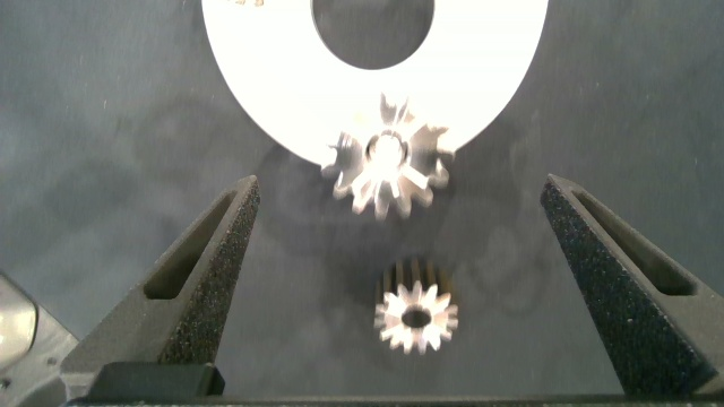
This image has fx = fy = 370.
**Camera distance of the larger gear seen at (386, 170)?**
Looks like 159 millimetres.

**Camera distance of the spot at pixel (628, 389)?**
Looks like 82 millimetres.

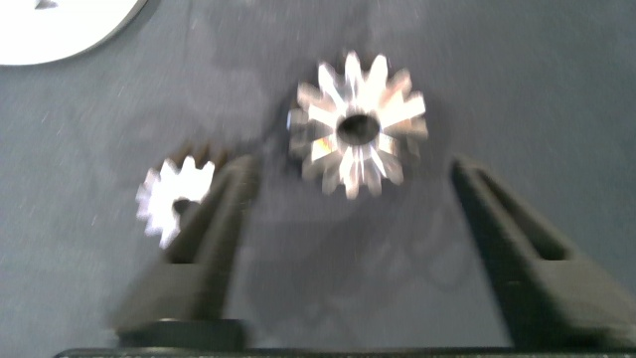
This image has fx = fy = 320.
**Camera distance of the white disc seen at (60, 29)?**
Looks like 118 millimetres.

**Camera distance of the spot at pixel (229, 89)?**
Looks like 135 millimetres.

